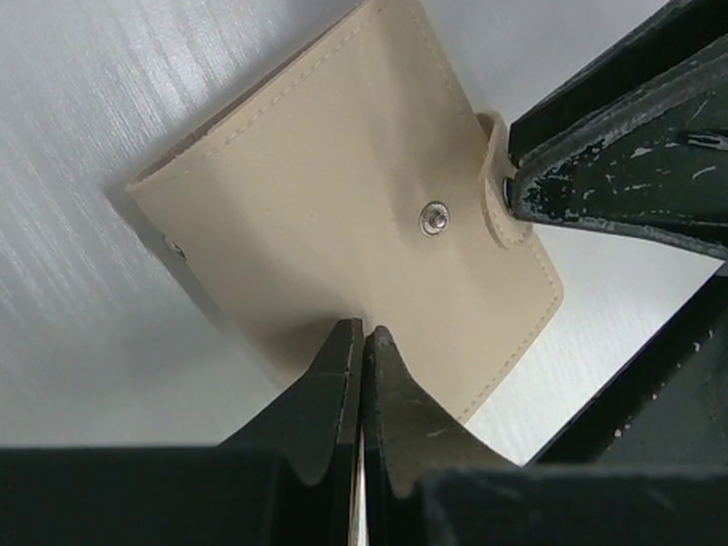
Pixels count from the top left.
distance from the surface at [613, 391] to the surface at [237, 310] is roughly 164 millimetres
The distance separating the surface at [64, 403] and the surface at [5, 390] is roughly 12 millimetres.
The surface at [128, 502] is at a depth of 32 millimetres.
The depth of the surface at [64, 403] is 129 millimetres.
The range from the camera to the surface at [613, 391] is 238 millimetres.
In this image, the depth of the surface at [5, 390] is roughly 123 millimetres.
As the crow flies, the surface at [184, 101] to the surface at [128, 502] is 115 millimetres.
